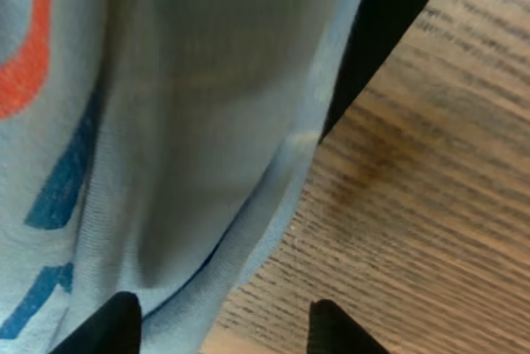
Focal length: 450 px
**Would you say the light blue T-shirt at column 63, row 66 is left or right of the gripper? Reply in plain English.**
To reach the light blue T-shirt at column 63, row 66, the hand has to go left.

